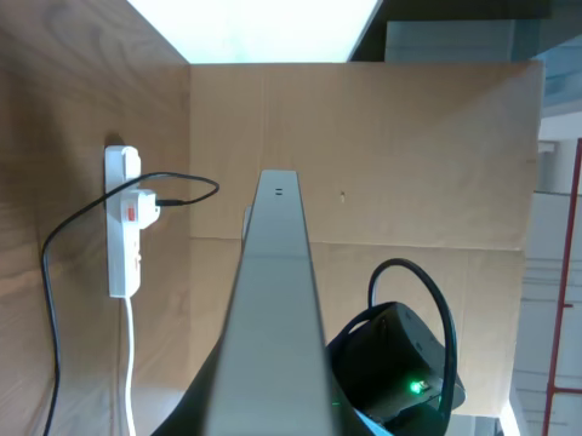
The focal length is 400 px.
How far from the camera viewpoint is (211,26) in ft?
2.176

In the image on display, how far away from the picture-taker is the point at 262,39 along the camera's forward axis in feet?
2.403

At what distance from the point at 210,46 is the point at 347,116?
0.335 m

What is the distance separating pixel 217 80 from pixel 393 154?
439 millimetres

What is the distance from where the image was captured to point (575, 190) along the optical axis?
2.920 meters

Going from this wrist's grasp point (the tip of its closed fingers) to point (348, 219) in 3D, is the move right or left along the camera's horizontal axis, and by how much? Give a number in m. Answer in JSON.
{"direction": "right", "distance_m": 0.141}

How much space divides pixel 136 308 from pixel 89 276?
17.3 centimetres

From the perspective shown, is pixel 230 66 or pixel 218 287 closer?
pixel 230 66

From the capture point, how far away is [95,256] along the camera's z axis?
0.476 m

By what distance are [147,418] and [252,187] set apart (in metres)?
0.529

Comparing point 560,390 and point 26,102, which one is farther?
point 560,390

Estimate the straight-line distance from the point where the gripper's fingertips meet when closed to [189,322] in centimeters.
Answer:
94.5

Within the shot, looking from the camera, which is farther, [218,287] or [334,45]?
[218,287]

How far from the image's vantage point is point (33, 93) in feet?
1.136

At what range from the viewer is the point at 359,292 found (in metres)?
0.957

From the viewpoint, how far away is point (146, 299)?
0.661 m

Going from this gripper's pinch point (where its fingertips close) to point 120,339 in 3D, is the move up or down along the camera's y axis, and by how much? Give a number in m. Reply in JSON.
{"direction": "down", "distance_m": 0.146}

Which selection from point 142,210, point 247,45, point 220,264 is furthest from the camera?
point 220,264

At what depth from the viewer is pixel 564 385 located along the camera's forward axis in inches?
119.70

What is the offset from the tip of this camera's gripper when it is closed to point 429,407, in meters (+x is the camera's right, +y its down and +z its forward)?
(0.090, 0.078, 0.143)

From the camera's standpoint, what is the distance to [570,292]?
116.93 inches

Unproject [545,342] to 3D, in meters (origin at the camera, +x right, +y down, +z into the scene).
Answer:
(1.850, 0.910, 3.024)

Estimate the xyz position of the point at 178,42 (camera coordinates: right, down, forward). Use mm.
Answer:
(-221, -344, 754)

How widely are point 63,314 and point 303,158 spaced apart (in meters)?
0.633

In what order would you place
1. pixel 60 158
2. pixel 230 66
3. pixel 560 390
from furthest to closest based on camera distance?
pixel 560 390 > pixel 230 66 > pixel 60 158

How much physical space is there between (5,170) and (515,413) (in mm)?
3361

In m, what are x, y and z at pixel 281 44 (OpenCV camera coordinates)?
(-0.019, -0.339, 0.767)
